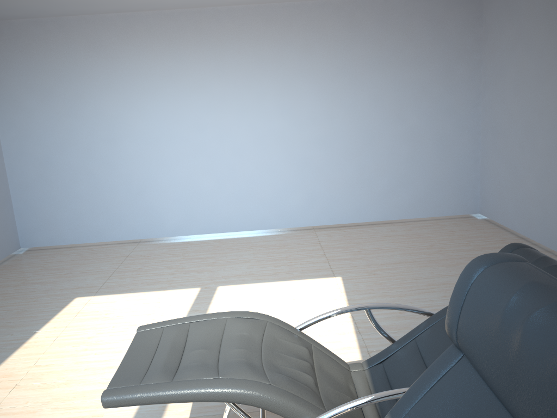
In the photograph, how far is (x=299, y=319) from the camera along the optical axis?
3.90m

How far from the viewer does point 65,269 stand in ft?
18.5

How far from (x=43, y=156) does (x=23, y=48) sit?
1344 mm

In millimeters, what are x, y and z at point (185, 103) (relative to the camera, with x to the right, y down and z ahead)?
(-1196, -1357, 6219)

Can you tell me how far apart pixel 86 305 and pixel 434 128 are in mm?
4744

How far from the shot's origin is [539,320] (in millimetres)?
1046

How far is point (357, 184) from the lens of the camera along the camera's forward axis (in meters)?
6.53

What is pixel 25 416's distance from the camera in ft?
9.44

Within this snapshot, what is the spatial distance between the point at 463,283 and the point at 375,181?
5.26m

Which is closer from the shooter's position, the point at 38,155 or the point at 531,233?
the point at 531,233

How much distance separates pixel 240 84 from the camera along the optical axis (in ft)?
20.3

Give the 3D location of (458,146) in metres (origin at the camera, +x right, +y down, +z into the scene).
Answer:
(2.42, -0.84, 6.48)

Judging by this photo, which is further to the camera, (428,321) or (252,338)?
(428,321)

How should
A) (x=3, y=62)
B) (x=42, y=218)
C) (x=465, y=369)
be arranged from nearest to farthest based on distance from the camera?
(x=465, y=369), (x=3, y=62), (x=42, y=218)

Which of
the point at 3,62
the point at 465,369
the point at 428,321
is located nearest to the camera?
the point at 465,369

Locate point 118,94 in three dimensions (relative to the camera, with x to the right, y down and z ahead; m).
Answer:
(-2.05, -1.46, 6.16)

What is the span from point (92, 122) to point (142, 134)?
0.65 metres

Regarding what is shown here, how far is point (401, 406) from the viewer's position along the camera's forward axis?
143cm

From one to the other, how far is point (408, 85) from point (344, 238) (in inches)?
85.5

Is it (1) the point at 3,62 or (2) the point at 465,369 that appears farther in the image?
(1) the point at 3,62

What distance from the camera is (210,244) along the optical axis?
6.22 m

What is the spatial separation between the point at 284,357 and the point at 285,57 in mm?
4763

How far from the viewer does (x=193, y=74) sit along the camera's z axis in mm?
6149
